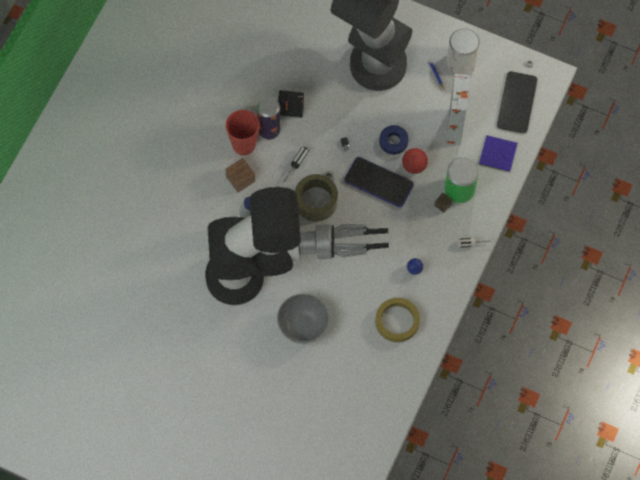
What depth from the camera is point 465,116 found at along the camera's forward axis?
14.778 ft

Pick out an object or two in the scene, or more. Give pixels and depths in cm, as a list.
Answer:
- box (457, 109): 447.7 cm

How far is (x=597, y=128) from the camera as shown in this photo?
5658mm

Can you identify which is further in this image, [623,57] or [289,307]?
[623,57]

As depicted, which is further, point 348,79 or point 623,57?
point 623,57

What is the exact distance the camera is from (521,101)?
15.372ft

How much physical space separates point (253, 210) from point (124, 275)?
0.47 meters

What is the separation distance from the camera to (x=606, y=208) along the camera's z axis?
18.240ft

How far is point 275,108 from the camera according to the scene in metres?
4.53

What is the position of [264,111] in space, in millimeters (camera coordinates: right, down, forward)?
(-131, -304, 4531)

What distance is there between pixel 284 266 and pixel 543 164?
148.4 cm

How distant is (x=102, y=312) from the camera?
447.8 cm

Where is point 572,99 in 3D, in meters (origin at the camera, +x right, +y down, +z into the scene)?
(0.750, -0.417, 5.694)

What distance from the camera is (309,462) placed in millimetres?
4343

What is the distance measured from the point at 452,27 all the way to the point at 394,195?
485mm

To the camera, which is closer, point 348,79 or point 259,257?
point 259,257

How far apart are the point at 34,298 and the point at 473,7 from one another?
1934 mm

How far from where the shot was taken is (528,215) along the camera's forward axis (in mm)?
5550
